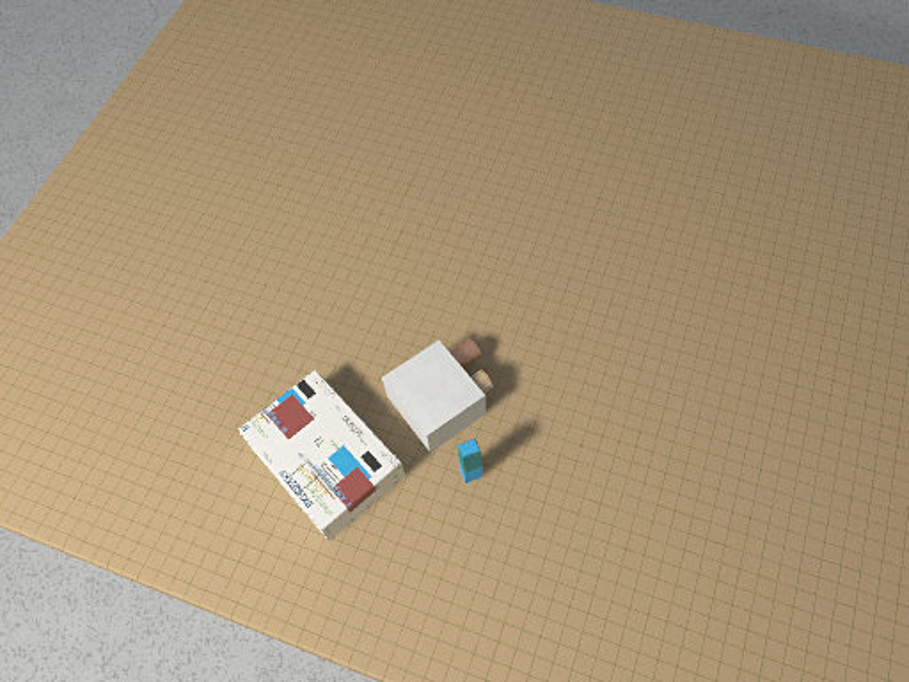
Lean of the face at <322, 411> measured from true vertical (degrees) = 90 deg
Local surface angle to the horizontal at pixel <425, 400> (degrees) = 0 deg
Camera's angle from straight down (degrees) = 29 deg
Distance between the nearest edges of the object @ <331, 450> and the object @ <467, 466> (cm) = 4.3 cm
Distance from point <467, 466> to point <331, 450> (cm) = 10.4 cm
